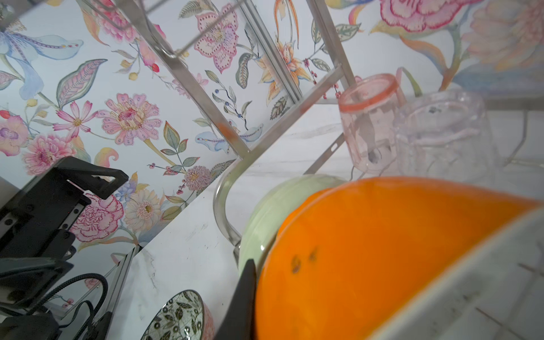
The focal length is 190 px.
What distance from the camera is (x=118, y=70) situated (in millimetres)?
520

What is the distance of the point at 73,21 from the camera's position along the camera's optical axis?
46.4 cm

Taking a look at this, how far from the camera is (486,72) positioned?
27.1 cm

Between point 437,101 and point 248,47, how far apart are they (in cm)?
60.4

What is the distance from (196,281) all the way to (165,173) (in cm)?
38.5

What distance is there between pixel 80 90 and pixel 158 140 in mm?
213

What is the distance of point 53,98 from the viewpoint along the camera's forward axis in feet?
1.591

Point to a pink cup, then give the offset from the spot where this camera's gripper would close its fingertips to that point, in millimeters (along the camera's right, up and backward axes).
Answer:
(367, 123), offset (109, 87, -105)

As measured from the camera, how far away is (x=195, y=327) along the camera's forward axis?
25.9 cm

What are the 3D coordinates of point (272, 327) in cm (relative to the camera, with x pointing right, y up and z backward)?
(0.2, -4.6, -5.6)

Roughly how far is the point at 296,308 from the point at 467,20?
1.300 ft

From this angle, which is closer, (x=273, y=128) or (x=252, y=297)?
(x=252, y=297)

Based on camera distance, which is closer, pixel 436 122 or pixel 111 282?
pixel 436 122

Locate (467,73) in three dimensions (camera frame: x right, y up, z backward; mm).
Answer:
(309, 124, -288)

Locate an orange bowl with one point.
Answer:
(367,250)

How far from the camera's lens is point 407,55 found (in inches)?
13.29

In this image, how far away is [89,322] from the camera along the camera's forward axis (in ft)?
1.331

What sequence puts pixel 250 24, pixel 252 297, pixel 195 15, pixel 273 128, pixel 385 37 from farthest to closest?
pixel 250 24
pixel 195 15
pixel 385 37
pixel 273 128
pixel 252 297

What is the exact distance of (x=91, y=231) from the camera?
1.926ft
